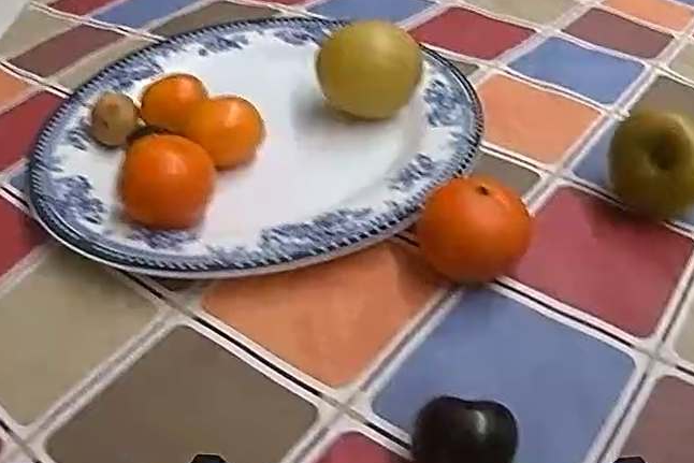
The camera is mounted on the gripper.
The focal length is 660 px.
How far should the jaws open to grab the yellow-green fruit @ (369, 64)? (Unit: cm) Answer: 4.8 cm
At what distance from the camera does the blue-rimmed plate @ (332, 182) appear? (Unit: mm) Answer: 276 mm
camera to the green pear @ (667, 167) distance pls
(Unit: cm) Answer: 24.8 cm
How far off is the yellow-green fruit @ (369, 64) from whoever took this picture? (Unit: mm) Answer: 281 mm
